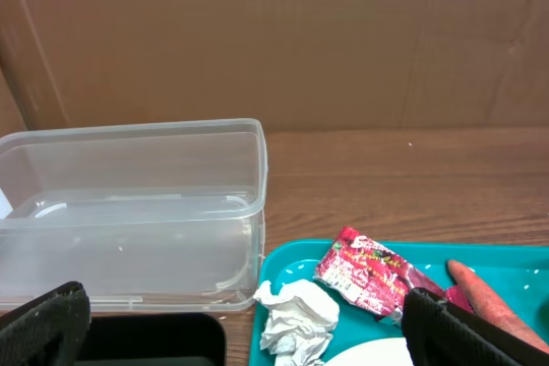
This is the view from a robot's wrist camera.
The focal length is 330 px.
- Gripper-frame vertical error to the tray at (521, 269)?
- Down: 13.2 cm.
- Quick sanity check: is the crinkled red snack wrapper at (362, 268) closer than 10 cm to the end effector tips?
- No.
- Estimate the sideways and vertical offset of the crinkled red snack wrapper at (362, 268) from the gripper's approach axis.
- Right: 10.3 cm, down: 12.4 cm.
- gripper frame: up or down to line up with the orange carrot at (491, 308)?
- Down.
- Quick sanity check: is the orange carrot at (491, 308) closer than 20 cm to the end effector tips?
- No.
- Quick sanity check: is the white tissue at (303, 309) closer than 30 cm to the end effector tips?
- Yes.
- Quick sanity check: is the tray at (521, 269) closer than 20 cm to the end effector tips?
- No.
